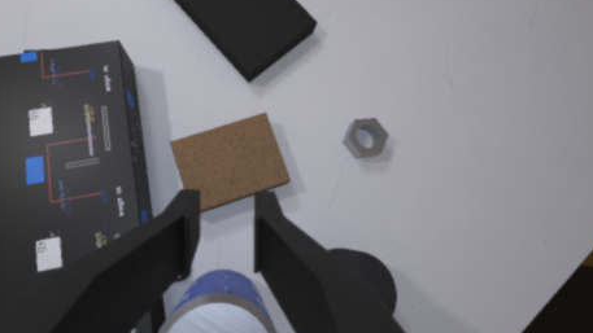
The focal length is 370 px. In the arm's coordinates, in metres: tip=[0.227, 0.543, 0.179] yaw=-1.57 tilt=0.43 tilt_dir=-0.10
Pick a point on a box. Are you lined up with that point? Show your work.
Box: at (231, 161)
Where the gripper would land: (228, 220)
Offset right in the image ~ 0.001 m
Offset up in the image ~ 0.047 m
Image right, in the arm's axes = (cos(yaw), sin(yaw)) = (cos(-1.57), sin(-1.57)) = (0.001, -1.000)
Image up, in the arm's axes = (-sin(yaw), cos(yaw)) = (1.000, 0.001)
Move = offset right * image right + offset up * image up = 0.001 * (0.001, -1.000) + 0.047 * (1.000, 0.001) = (0.047, -0.001) m
New position = tip + move = (0.227, 0.543) + (0.047, -0.001) = (0.274, 0.542) m
Length of the move = sqrt(0.047**2 + (-0.001)**2) = 0.047 m
Lined up (within 0.02 m)? 0.047 >= 0.02, so no
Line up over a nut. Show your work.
Nut: at (373, 131)
Where the gripper would land: (228, 220)
Offset right in the image ~ 0.127 m
Offset up in the image ~ 0.082 m
Image right, in the arm's axes = (cos(yaw), sin(yaw)) = (cos(-1.57), sin(-1.57)) = (0.001, -1.000)
Image up, in the arm's axes = (-sin(yaw), cos(yaw)) = (1.000, 0.001)
Move = offset right * image right + offset up * image up = 0.127 * (0.001, -1.000) + 0.082 * (1.000, 0.001) = (0.082, -0.127) m
New position = tip + move = (0.227, 0.543) + (0.082, -0.127) = (0.309, 0.416) m
Length of the move = sqrt(0.082**2 + (-0.127)**2) = 0.151 m
Lined up already (within 0.02 m)? 0.151 >= 0.02, so no
